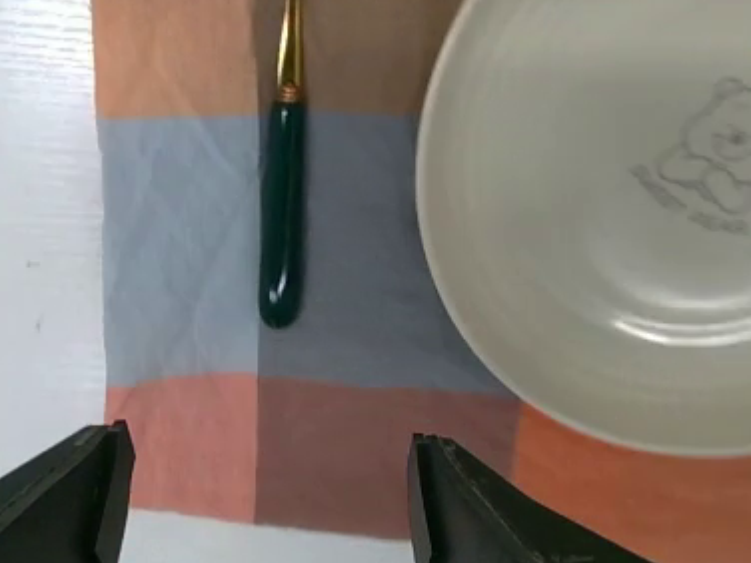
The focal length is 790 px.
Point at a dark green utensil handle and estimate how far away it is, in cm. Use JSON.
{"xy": [284, 146], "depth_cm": 26.2}
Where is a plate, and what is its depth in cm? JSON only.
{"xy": [676, 174], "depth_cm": 25.4}
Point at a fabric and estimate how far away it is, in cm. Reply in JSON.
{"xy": [262, 426], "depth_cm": 31.9}
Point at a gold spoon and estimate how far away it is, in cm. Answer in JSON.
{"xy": [284, 254], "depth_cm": 28.0}
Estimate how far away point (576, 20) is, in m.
0.238
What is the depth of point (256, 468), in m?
0.328
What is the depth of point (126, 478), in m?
0.159
